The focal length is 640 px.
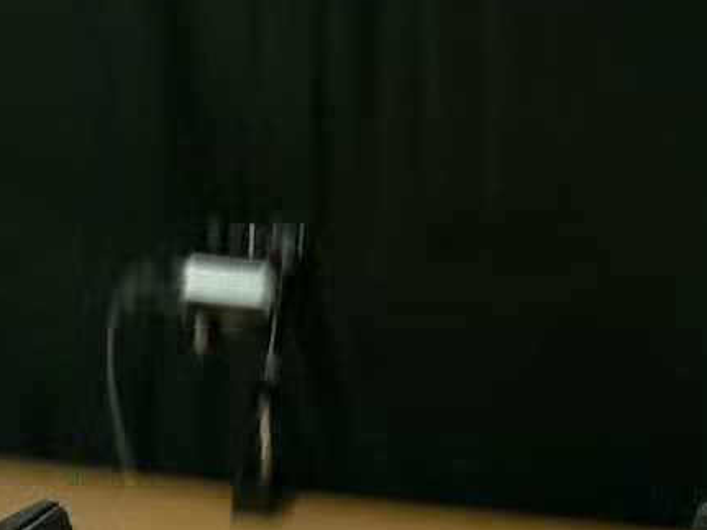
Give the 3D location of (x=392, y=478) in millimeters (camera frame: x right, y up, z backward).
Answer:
(49, -267, -779)

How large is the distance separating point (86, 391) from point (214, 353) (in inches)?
7.64

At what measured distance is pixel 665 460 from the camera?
27.30 inches

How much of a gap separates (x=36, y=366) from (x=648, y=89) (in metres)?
0.802

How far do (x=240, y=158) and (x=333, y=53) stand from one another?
0.513 feet

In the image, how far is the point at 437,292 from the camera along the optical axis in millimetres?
720

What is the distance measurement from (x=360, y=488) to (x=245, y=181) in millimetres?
404

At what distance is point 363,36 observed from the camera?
2.242 feet

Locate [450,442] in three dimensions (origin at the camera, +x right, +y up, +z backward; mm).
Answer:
(116, -213, -751)

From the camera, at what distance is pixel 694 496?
69.4 centimetres

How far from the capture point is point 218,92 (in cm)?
72.7

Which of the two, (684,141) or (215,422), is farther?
(215,422)

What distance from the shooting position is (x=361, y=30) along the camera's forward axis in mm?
683

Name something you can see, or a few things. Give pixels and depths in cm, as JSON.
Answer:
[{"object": "dark curtain", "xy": [551, 238], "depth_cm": 68.0}]

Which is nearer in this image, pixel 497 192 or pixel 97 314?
pixel 497 192

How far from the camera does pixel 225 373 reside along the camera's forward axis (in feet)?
2.577

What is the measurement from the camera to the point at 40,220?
80.0 cm

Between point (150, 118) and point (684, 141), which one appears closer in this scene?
point (684, 141)
